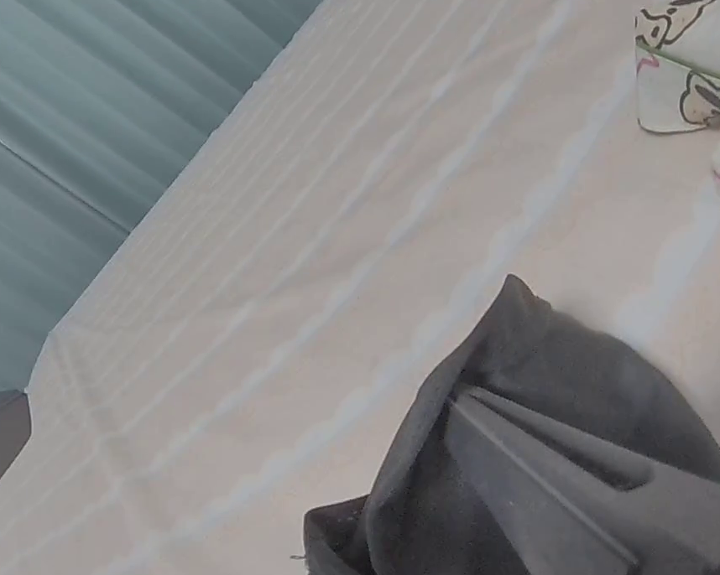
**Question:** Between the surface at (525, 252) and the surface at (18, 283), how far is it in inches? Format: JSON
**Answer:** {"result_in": 64.9}

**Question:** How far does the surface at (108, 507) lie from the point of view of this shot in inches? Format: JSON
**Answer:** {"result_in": 13.0}

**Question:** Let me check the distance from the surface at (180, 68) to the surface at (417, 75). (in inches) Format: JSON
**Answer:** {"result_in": 40.3}

